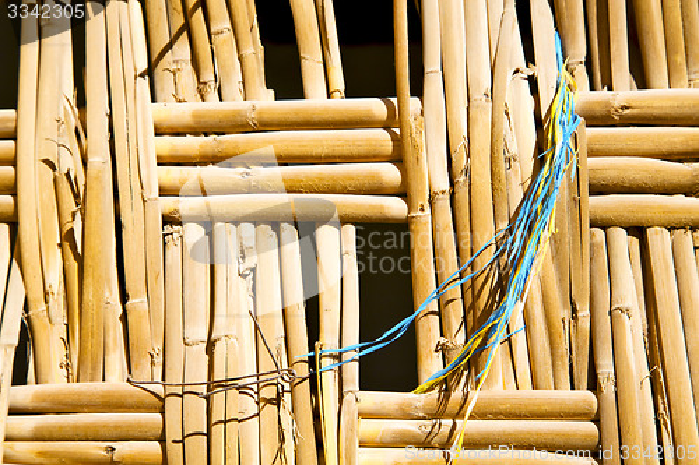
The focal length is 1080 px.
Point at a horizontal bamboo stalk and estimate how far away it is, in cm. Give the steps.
Location: (273, 115)
Edges: (155, 119), (415, 106)
Size in the image = √((415 - 155)² + (119 - 106)²) = 260 px
Actual size ≈ 20.5 cm
Distance from the camera = focal length × actual size / size in the image = 1080 × 20.5 / 260 = 85.2 cm
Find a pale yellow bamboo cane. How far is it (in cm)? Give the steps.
Location: (638, 342)
Edges: (613, 228), (654, 462)
Size in the image = √((654 - 613)² + (462 - 228)²) = 238 px
Actual size ≈ 18.4 cm
Distance from the camera = focal length × actual size / size in the image = 1080 × 18.4 / 238 = 83.5 cm
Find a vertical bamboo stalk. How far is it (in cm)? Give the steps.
Location: (348, 340)
Edges: (348, 225), (348, 462)
Size in the image = 462 - 225 = 237 px
Actual size ≈ 18.1 cm
Distance from the camera = focal length × actual size / size in the image = 1080 × 18.1 / 237 = 82.5 cm
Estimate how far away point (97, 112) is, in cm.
85.1
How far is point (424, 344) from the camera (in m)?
0.828
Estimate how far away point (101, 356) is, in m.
0.837
